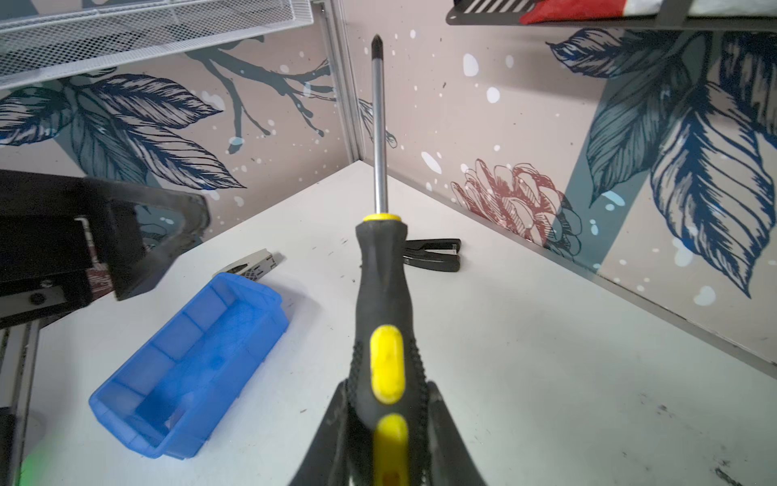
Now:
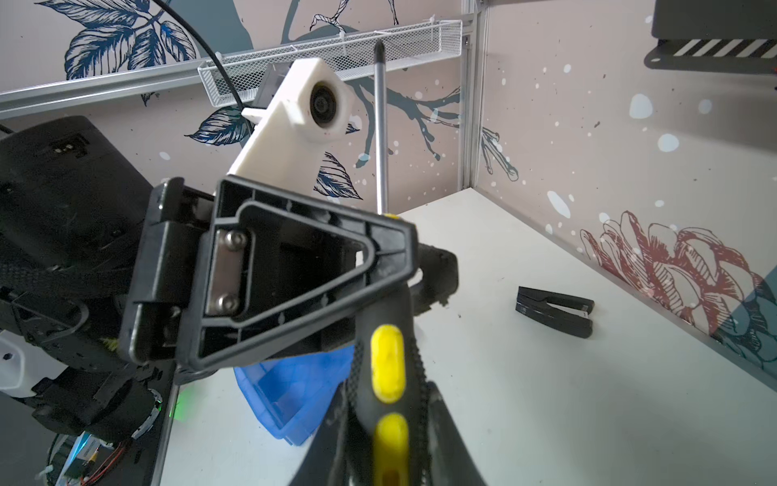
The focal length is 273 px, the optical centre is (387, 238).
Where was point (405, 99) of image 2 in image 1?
[270, 73]
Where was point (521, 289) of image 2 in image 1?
hidden
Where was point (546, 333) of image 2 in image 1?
[427, 275]
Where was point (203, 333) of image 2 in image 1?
moved
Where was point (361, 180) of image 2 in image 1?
[240, 167]
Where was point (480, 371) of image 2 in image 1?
hidden
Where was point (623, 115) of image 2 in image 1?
[460, 74]
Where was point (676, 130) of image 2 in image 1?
[496, 83]
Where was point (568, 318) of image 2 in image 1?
[442, 258]
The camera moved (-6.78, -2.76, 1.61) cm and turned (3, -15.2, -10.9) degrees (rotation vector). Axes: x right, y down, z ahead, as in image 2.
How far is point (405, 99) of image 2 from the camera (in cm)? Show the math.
Same point in image 1: (270, 73)
Lens distortion: small, but non-square pixels can throw off triangulation
Depth by eye ~ 63.9 cm
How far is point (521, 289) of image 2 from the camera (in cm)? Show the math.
Same point in image 1: hidden, so can't triangulate
Depth by eye ~ 43.9 cm
